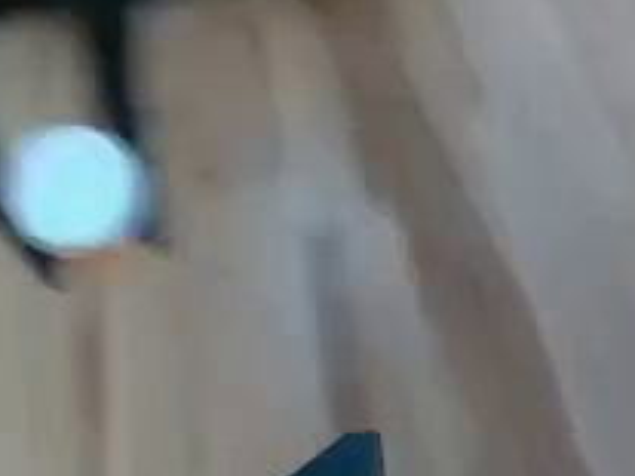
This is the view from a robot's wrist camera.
what depth is point column 121, row 320 at
Answer:
44.3 cm
Point column 590, row 385 further away than point column 507, row 47? Yes or no?
Answer:
no
What's the range from the camera to point column 412, row 373?
Answer:
39.0 cm
What's the distance from my viewpoint to point column 16, row 354?
Answer:
44.3 cm
Estimate depth: point column 308, row 164.
Answer:
48.3 cm
